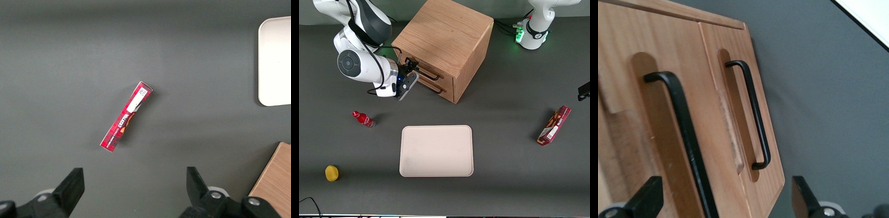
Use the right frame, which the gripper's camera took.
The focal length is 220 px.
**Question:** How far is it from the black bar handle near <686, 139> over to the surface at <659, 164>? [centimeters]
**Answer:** About 3.2cm

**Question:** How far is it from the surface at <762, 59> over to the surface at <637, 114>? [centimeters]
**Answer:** About 30.2cm

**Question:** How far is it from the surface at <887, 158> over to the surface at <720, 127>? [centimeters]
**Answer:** About 29.8cm

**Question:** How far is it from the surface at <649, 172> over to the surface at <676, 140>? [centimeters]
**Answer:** About 3.9cm

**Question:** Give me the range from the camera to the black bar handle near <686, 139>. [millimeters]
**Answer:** About 181mm

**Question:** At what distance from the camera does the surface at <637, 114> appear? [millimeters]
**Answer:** About 173mm

